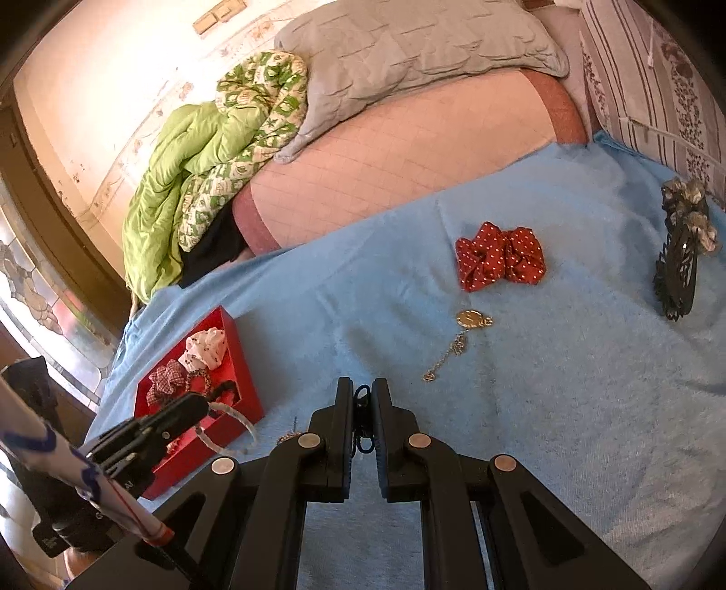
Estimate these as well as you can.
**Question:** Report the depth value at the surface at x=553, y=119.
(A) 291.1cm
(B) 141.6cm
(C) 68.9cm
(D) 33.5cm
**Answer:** D

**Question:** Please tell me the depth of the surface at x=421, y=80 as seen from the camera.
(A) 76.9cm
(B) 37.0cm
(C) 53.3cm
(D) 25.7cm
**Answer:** B

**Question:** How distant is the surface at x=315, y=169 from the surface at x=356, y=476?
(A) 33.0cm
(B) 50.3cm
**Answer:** B

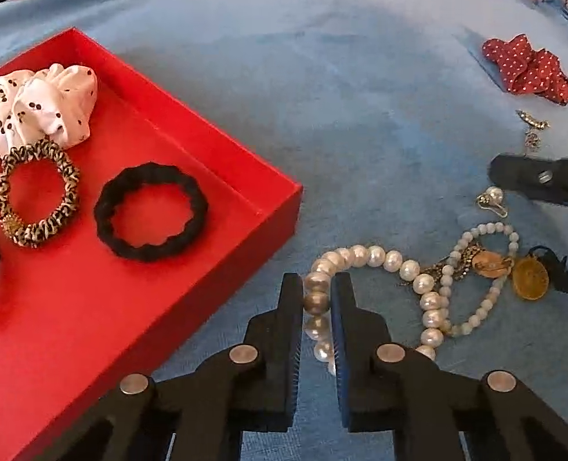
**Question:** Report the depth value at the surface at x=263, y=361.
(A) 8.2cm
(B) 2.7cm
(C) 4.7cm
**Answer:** A

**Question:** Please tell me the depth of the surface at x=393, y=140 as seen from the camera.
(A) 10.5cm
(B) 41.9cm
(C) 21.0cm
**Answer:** C

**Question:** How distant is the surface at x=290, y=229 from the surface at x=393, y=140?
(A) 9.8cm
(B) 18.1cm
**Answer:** A

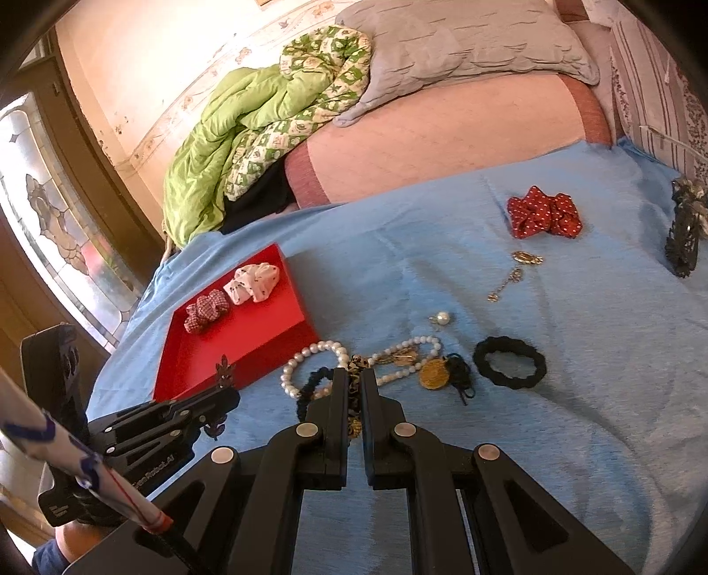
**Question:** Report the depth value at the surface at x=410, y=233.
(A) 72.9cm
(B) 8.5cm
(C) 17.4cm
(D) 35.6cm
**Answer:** D

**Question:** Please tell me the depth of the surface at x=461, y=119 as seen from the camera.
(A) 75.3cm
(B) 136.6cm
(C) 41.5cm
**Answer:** C

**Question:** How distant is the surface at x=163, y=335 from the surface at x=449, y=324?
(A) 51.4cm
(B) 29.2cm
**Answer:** A

